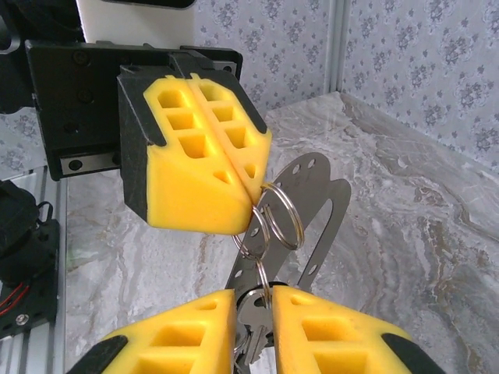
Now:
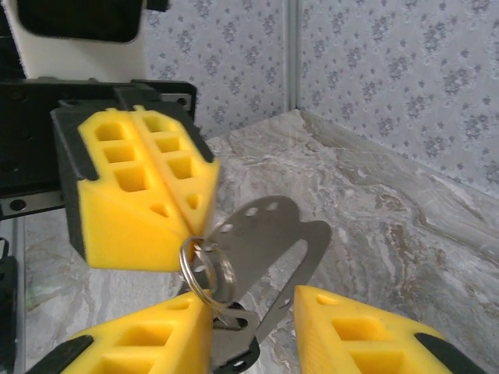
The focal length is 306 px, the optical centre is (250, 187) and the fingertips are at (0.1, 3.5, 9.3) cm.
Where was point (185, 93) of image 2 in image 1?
[232, 62]
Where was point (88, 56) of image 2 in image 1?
[144, 21]
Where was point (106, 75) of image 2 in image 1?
[159, 41]
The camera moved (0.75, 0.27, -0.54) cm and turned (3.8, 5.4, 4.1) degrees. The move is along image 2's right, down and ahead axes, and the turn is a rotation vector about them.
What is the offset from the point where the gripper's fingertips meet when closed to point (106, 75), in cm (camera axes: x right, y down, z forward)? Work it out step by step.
In image 1: (159, 41)
Lens distortion: too large to triangulate
Estimated depth ≈ 14.2 cm
Right of the camera = (x - centre x) · depth / focal length = (106 - 250) · 14.2 / 306 = -6.7 cm
Down from the camera = (y - centre y) · depth / focal length = (75 - 187) · 14.2 / 306 = -5.2 cm
Offset = (right, down, depth) - fingertips = (-6.7, -5.2, 14.2) - (0.1, 3.5, 9.3) = (-6.8, -8.7, 4.9) cm
Between the fingers? no
